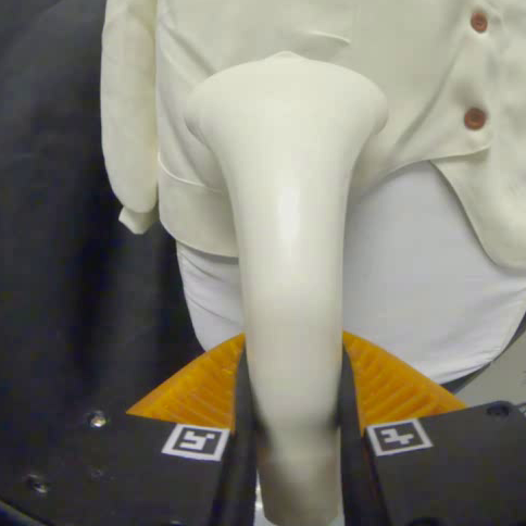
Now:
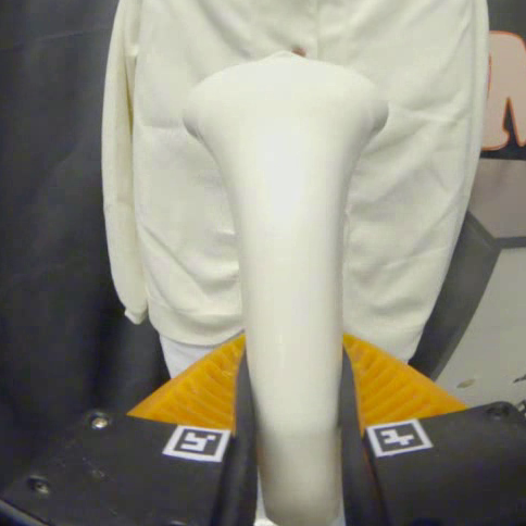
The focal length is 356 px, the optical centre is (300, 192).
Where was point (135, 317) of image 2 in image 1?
[136, 222]
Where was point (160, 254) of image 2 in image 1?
[196, 85]
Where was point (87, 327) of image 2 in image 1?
[67, 254]
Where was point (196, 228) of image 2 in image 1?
[268, 33]
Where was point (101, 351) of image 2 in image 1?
[88, 290]
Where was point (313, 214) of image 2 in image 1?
moved
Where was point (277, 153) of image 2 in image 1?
moved
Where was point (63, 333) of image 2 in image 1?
[33, 263]
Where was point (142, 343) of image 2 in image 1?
[145, 278]
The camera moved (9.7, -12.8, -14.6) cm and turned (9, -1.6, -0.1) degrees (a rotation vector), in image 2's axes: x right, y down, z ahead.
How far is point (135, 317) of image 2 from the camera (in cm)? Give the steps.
Match in image 1: (136, 222)
Lens distortion: too large to triangulate
Depth ~ 45.8 cm
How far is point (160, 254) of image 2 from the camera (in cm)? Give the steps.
Match in image 1: (196, 85)
Lens distortion: too large to triangulate
Depth ~ 38.0 cm
